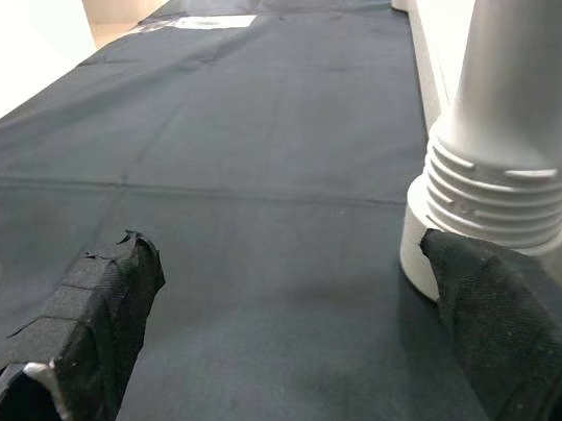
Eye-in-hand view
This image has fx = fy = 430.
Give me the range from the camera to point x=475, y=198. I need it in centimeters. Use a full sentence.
The distance between the lens and point x=475, y=198 is 15 cm.
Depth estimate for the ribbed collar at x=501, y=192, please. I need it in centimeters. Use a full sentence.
The camera sees the ribbed collar at x=501, y=192 at a depth of 14 cm.
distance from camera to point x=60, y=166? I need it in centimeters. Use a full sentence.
Point x=60, y=166 appears at a camera distance of 29 cm.
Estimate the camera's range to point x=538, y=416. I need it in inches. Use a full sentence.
The camera sees point x=538, y=416 at a depth of 3 in.
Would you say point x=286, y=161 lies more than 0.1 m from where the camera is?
Yes.
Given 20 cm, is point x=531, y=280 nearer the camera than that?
Yes.
